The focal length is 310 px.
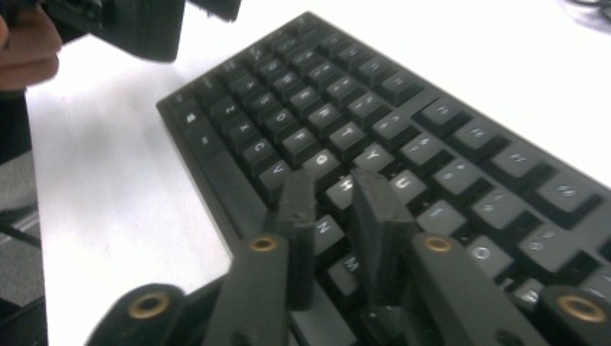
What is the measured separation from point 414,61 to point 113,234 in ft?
0.686

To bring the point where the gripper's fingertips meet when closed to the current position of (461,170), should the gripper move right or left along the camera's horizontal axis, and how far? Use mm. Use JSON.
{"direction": "right", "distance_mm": 55}

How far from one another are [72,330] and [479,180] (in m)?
0.192

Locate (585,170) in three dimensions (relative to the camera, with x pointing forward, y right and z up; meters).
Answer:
(0.139, 0.126, 0.002)

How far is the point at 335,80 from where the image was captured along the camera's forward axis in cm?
17.7

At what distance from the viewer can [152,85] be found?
245 millimetres

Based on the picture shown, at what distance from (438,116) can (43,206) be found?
23.7 cm

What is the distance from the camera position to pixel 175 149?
0.200 metres

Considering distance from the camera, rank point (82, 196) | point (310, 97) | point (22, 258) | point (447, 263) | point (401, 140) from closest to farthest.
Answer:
point (447, 263)
point (401, 140)
point (310, 97)
point (82, 196)
point (22, 258)

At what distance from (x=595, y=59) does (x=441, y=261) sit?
19.1 cm

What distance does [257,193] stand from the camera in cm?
14.7

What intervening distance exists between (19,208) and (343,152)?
4.668 ft

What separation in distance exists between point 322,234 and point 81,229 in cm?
14.6

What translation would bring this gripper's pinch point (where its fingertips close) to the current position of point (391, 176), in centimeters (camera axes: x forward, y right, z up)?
(2.1, 2.8, 0.7)

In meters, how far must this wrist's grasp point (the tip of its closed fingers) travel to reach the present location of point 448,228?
0.046

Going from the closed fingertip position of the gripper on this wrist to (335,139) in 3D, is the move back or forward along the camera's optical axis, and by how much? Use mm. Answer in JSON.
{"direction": "forward", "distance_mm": 38}

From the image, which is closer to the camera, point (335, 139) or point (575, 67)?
point (335, 139)

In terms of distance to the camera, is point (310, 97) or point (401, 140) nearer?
point (401, 140)

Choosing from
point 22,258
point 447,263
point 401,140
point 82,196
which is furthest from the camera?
point 22,258

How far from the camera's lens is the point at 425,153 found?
134 mm

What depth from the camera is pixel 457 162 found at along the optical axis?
128mm

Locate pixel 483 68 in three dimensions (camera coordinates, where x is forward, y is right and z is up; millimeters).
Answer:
(186, 107, 63)

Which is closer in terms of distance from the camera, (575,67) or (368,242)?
(368,242)

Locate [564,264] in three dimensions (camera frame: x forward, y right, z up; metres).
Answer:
(0.100, 0.084, -0.029)

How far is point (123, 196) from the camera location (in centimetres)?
18.6

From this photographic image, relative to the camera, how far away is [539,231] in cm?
10.7

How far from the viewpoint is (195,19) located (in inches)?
11.46
